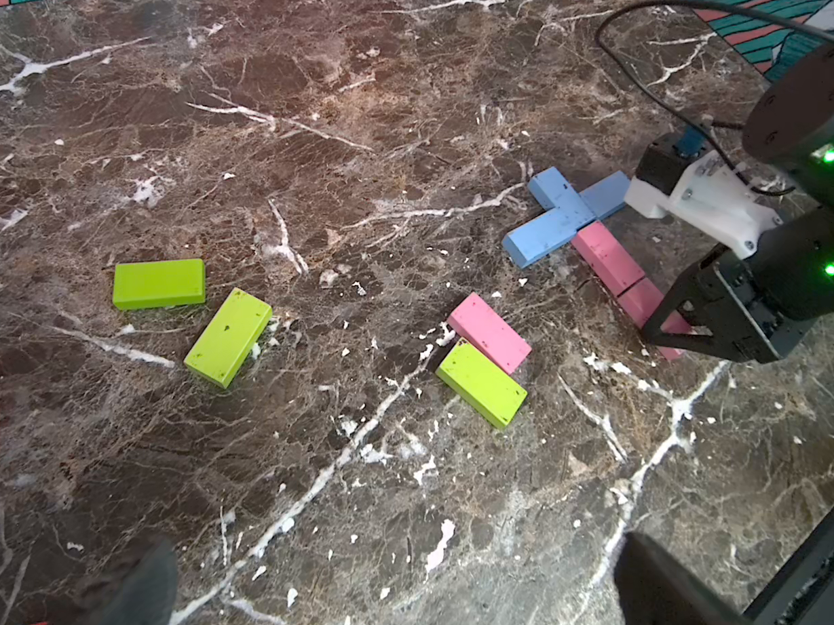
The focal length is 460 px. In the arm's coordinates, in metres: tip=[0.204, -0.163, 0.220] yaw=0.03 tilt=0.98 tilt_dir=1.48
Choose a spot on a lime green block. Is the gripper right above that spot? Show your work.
Lime green block: pixel (466, 370)
Going straight down, the gripper lands at: (337, 563)
Error right in the picture ≈ 0.085 m
Error up in the picture ≈ 0.113 m
Picture right, in the arm's axes = (cos(yaw), sin(yaw)) = (cos(0.03), sin(0.03)) = (1.000, 0.030)
Picture up, in the arm's axes = (-sin(yaw), cos(yaw)) = (-0.030, 1.000)
Move = error right * picture right + error up * picture up = 0.085 * (1.000, 0.030) + 0.113 * (-0.030, 1.000) = (0.082, 0.116) m
Target = tip + move = (0.204, -0.163) + (0.082, 0.116) = (0.286, -0.047) m
Length of the move = sqrt(0.082^2 + 0.116^2) = 0.142 m
Lined up (within 0.02 m)? 0.142 >= 0.02, so no
